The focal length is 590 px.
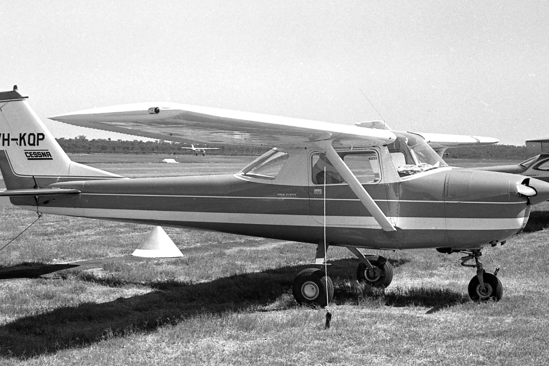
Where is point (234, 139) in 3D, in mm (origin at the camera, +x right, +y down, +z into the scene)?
(-528, -581, 7785)

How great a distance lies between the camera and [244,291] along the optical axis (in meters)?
8.52

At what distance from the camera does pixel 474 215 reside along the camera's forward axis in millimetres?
7357

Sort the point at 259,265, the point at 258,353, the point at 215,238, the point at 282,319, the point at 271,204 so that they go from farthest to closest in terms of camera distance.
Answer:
the point at 215,238 > the point at 259,265 > the point at 271,204 > the point at 282,319 > the point at 258,353

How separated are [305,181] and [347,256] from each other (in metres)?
4.20

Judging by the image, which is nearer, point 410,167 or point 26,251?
point 410,167

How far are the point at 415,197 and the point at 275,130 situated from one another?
2071 millimetres

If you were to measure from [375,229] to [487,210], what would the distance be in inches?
54.1

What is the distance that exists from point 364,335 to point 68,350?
2971 millimetres

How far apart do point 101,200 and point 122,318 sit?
2.56 m

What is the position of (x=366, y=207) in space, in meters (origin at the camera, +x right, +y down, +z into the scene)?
(1.16, 0.30, 7.50)

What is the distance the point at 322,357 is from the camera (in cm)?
547

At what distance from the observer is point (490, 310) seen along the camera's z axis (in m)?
7.16

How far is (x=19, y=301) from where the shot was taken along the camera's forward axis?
298 inches

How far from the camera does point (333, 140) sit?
772cm

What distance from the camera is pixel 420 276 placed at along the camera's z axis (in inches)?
384

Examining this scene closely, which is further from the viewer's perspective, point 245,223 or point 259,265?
point 259,265

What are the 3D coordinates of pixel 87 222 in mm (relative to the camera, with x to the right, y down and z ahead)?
(-5334, 1123, 16748)

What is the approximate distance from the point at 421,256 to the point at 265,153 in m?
4.57

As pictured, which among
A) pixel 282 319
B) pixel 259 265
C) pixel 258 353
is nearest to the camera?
pixel 258 353

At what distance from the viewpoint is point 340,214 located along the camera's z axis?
7.83 metres

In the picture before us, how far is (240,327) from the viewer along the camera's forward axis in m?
6.49

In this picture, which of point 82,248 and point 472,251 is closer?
point 472,251
